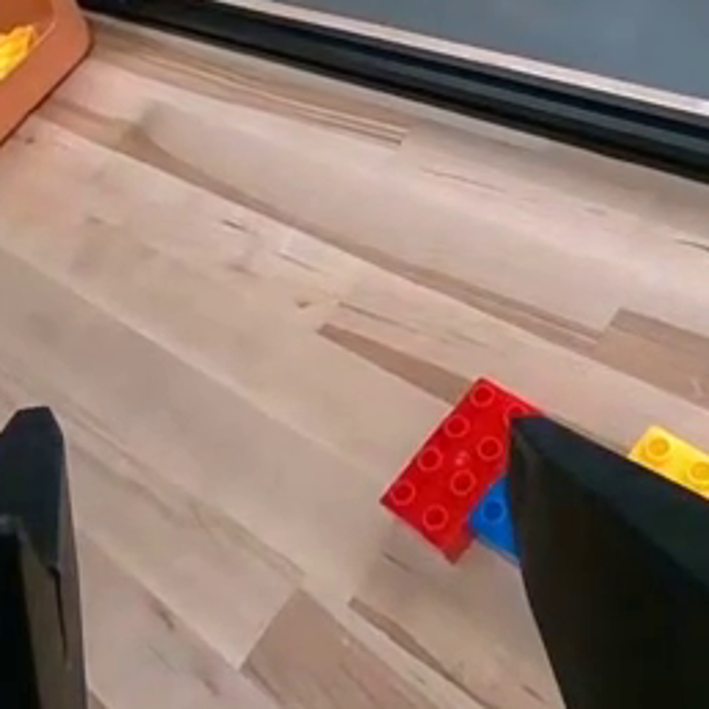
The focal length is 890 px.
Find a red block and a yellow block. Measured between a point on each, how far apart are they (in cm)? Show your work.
Red block: pixel (435, 493), depth ≈ 33.2 cm
Yellow block: pixel (671, 449), depth ≈ 30.8 cm
Offset across the image ≈ 8.1 cm
Depth offset = 33.2 − 30.8 = 2.4 cm
Straight-line distance = √(offset across the image² + depth offset²) = √(8.1² + 2.4²) = 8.4 cm
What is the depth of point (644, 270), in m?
0.372
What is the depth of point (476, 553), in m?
0.333
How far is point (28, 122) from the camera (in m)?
0.612
